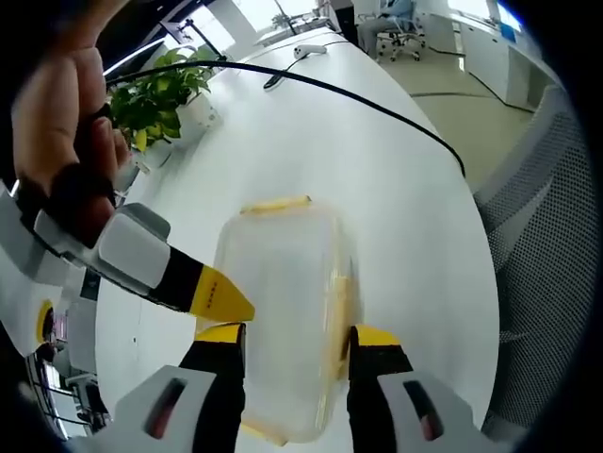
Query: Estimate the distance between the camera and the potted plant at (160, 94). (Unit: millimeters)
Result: 322
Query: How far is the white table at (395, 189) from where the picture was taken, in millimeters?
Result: 198
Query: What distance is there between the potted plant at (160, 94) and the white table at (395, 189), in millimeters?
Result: 564
